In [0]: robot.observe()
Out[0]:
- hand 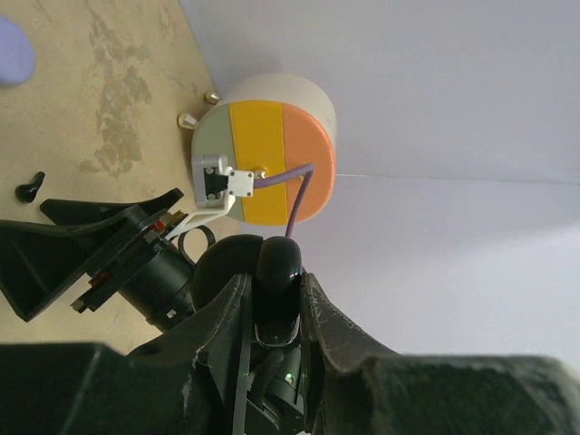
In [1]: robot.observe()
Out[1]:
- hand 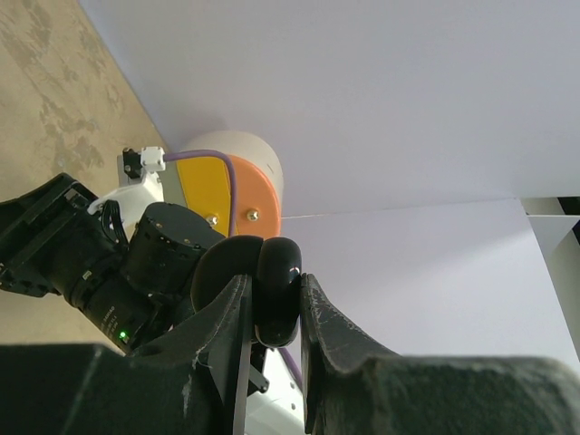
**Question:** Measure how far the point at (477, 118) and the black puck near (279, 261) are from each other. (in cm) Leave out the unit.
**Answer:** 78.3

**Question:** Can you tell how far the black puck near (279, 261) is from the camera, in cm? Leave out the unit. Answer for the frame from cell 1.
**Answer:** 14.2

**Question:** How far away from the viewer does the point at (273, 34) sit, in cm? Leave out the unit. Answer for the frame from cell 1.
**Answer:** 59.3

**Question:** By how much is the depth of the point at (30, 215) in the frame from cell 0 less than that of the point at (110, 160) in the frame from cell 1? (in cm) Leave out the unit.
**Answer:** 25.6

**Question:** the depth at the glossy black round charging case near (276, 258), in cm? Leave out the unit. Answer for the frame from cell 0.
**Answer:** 14.2

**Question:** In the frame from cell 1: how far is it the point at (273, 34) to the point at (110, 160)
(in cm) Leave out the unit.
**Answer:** 34.0

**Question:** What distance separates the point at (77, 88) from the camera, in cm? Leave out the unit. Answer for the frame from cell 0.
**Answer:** 35.3

